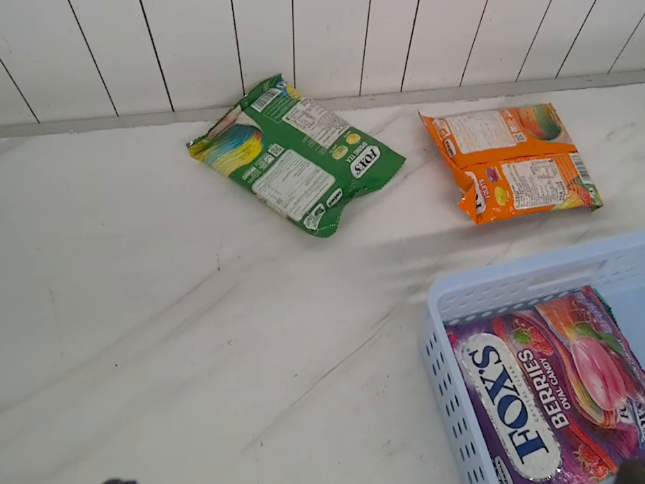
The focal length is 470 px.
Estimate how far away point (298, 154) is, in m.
0.458
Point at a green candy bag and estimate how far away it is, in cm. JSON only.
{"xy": [283, 146], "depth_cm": 46.0}
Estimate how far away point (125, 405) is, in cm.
34.8
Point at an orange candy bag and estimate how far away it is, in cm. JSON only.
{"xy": [511, 155], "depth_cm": 47.3}
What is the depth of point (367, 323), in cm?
40.2
